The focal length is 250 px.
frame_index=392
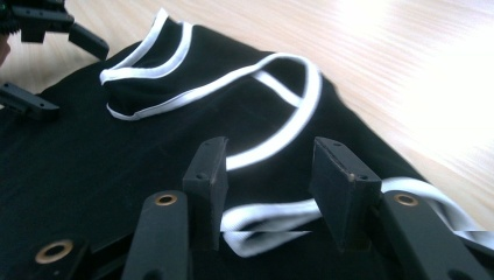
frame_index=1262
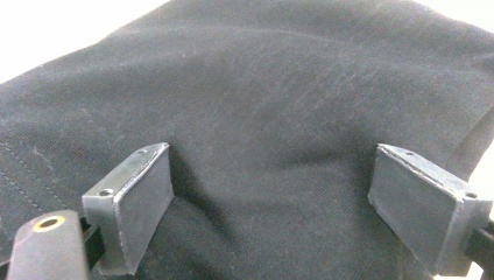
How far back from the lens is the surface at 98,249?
Roughly 63 mm.
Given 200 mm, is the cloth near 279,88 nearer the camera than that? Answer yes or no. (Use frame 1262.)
Yes.
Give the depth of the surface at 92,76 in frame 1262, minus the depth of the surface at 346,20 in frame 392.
-148 mm.
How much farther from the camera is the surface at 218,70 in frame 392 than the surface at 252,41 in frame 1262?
99 mm.
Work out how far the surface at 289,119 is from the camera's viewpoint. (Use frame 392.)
Roughly 199 mm.
